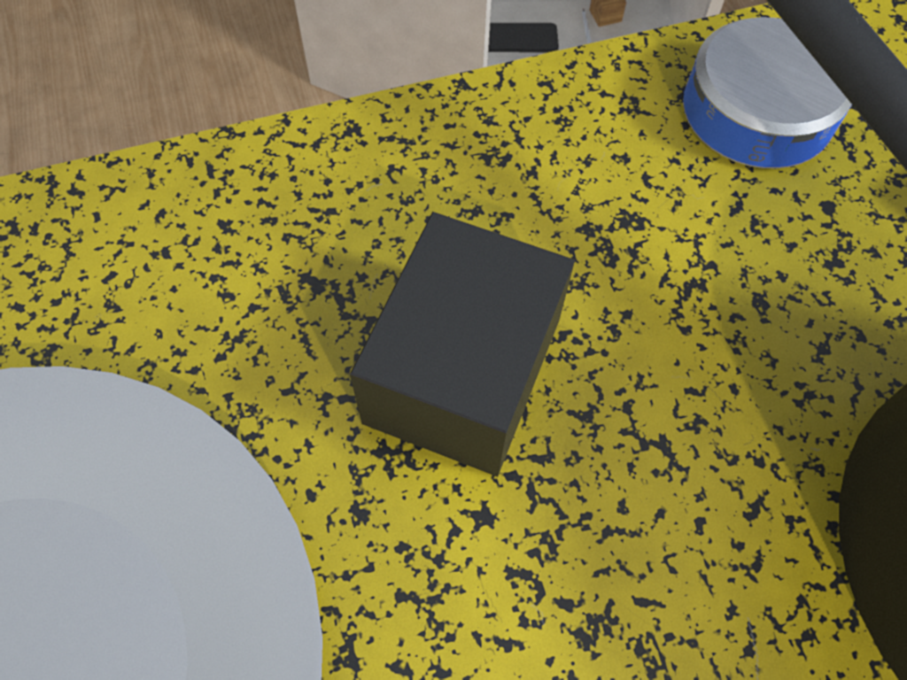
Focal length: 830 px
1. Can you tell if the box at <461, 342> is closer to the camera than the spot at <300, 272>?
yes
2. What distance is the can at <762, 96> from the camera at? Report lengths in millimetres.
434 millimeters
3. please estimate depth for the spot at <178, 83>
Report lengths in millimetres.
1514 millimeters
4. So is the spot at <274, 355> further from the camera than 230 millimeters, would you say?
yes
